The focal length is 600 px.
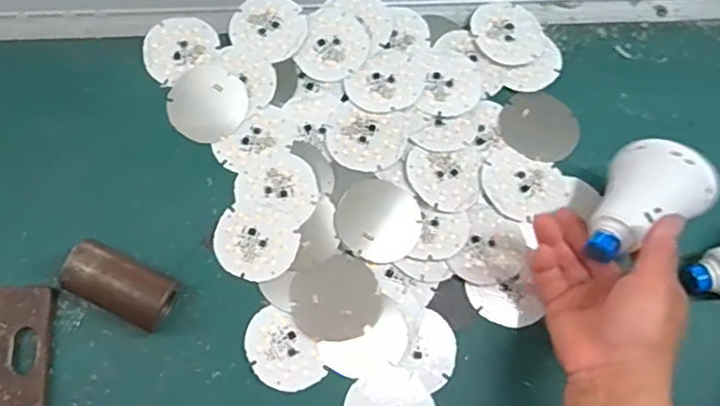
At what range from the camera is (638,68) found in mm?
544

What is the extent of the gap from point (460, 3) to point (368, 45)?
9.0 centimetres

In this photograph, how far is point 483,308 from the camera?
1.469 feet

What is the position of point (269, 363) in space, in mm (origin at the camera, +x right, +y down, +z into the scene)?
(-62, 110, 404)

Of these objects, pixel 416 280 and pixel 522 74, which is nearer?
pixel 416 280

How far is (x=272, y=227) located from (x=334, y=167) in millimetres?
67

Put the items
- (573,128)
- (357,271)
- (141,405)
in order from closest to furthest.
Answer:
(141,405)
(357,271)
(573,128)

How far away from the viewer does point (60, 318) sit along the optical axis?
1.274ft

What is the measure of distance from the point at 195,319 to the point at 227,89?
179 mm

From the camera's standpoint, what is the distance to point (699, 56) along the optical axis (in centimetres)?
55.6

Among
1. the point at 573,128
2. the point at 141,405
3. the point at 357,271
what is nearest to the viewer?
the point at 141,405

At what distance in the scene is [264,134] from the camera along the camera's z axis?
0.459 m

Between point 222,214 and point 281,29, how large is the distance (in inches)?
6.30

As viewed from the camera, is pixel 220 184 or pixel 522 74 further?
pixel 522 74

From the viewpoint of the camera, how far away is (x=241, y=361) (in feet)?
1.322

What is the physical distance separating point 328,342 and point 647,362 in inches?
7.43

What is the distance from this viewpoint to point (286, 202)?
0.441 metres

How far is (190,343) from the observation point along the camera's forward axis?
1.313ft

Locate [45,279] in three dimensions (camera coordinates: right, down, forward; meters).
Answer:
(-0.223, 0.054, 0.397)

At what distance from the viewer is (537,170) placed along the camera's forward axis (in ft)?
1.601

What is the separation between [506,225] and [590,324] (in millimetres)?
106

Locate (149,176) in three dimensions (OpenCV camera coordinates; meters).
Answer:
(-0.159, -0.020, 0.438)
